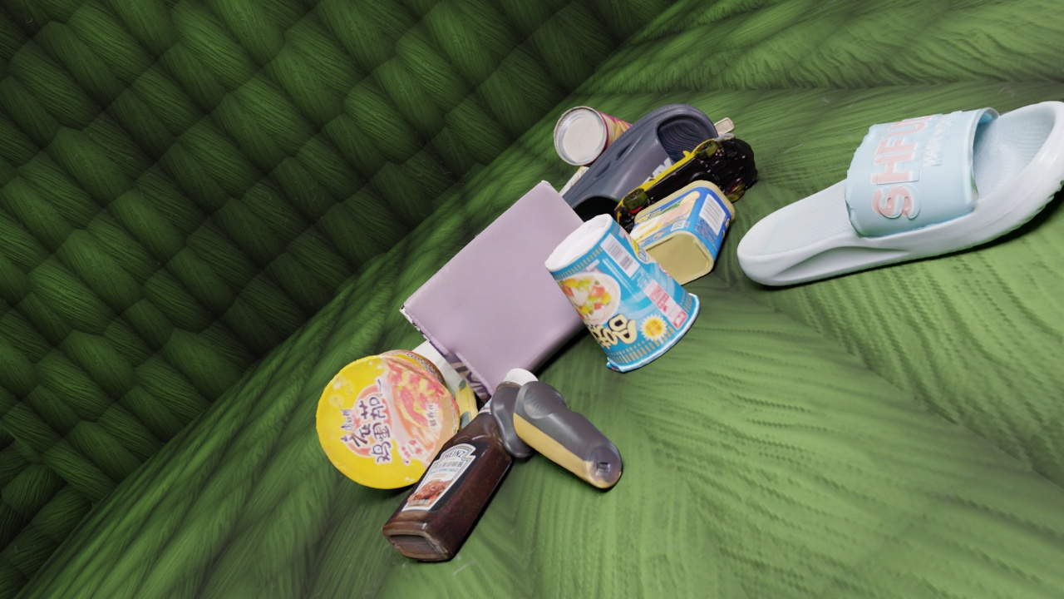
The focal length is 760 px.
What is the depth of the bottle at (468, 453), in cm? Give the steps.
Edge pixels: (536, 378), (400, 554)
Physical span across the line of sight: about 19.5 cm
Span in the image = sqrt((536 - 400)^2 + (554 - 378)^2) = 222 px
Depth = focal length * physical span / span in the image = 760 * 19.5 / 222 = 66.8 cm
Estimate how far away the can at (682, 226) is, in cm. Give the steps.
Edge pixels: (722, 192), (656, 261)
Physical span across the line of sight: about 9.2 cm
Span in the image = sqrt((722 - 656)^2 + (261 - 192)^2) = 95 px
Depth = focal length * physical span / span in the image = 760 * 9.2 / 95 = 73.6 cm
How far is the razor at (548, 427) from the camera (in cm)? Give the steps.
Edge pixels: (499, 386), (609, 488)
Physical span across the line of sight: about 11.6 cm
Span in the image = sqrt((609 - 499)^2 + (488 - 386)^2) = 150 px
Depth = focal length * physical span / span in the image = 760 * 11.6 / 150 = 58.8 cm
